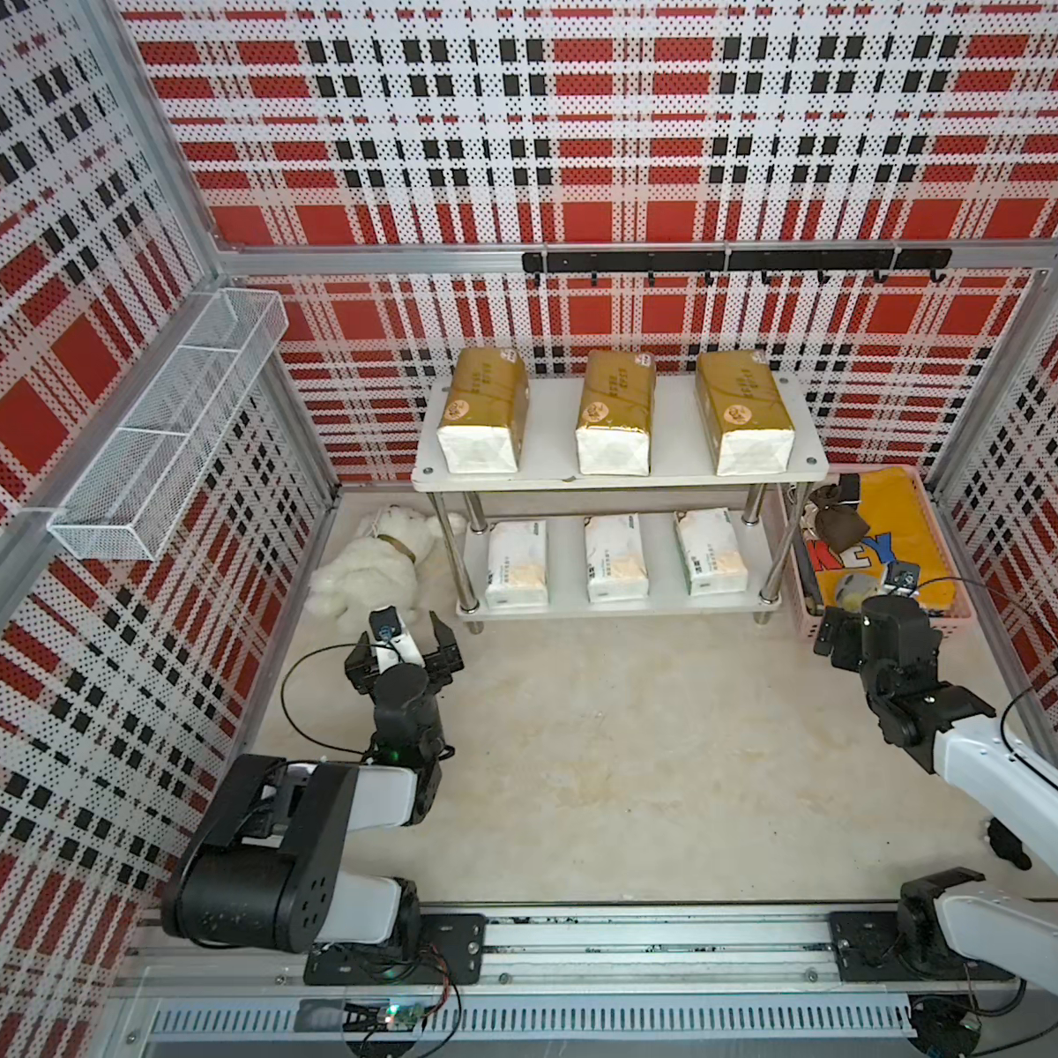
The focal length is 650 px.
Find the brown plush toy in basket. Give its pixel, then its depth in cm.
(839, 525), 104.4 cm
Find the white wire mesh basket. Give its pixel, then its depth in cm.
(145, 470), 72.9 cm
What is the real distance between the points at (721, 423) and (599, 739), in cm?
48.4
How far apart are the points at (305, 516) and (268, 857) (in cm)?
88.1
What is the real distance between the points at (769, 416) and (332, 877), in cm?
60.2
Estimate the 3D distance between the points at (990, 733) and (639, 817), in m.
0.458
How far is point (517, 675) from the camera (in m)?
0.985
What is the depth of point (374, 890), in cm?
61.4
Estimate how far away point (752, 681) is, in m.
0.980
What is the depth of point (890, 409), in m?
1.162
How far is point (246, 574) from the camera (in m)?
1.018
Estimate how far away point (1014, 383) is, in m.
1.058
